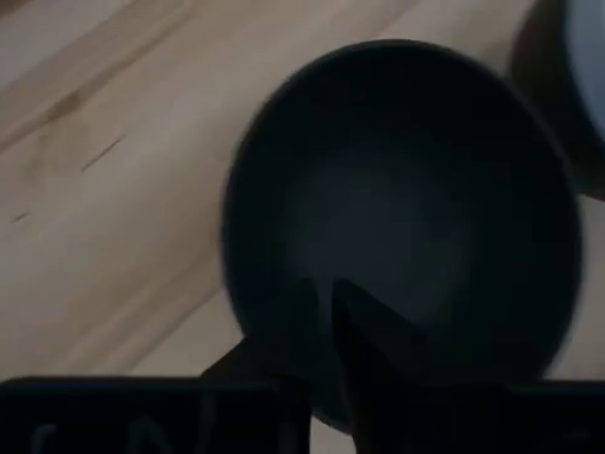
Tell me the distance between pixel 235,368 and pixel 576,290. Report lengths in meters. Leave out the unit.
0.166
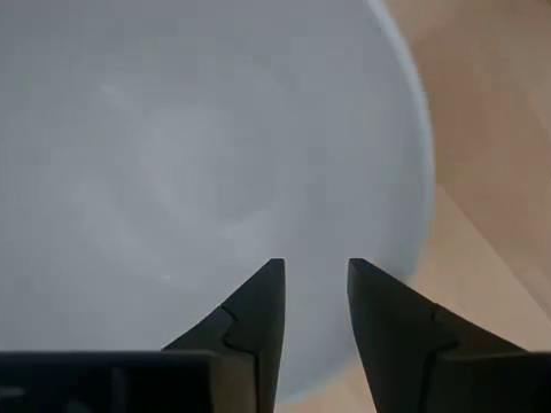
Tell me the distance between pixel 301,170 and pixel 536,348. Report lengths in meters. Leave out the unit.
0.125
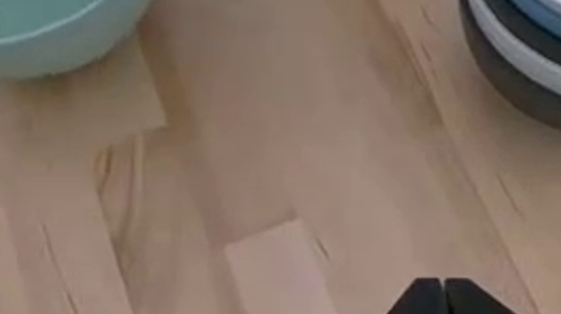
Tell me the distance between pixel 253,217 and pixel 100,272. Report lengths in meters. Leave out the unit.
0.080
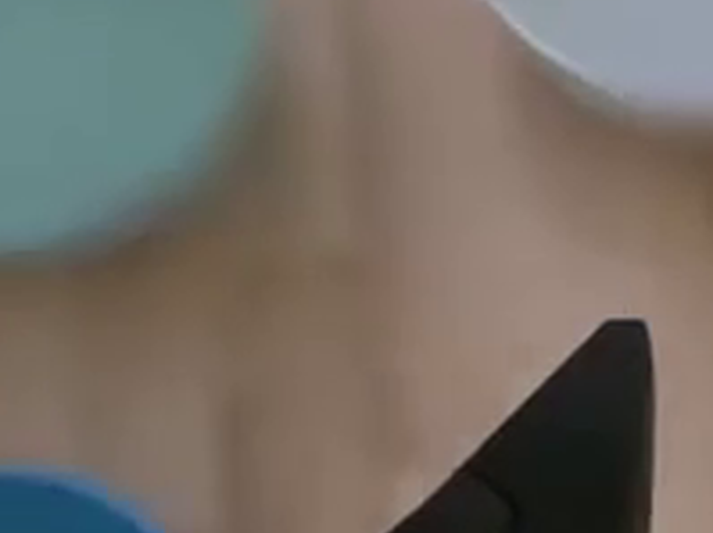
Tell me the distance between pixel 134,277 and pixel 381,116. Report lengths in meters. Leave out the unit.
0.097
